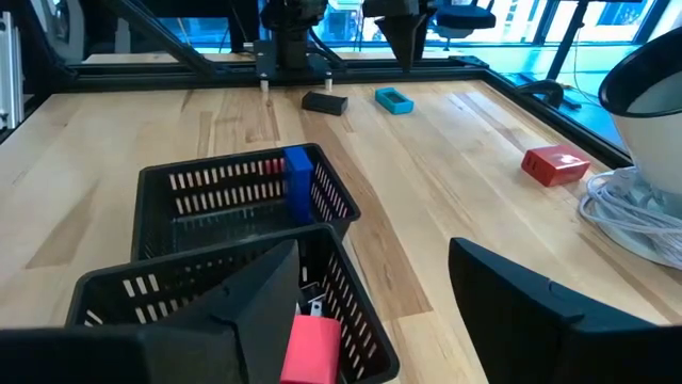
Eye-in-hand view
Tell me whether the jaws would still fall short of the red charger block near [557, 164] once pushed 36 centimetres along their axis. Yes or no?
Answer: no
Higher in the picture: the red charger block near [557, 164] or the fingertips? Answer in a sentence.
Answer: The red charger block near [557, 164] is higher in the picture.
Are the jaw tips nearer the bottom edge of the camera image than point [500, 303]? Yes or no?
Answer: No.
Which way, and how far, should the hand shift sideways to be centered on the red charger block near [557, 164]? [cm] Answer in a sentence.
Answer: The lateral move that lines the hand up with the red charger block near [557, 164] is 22.4 centimetres to the right.
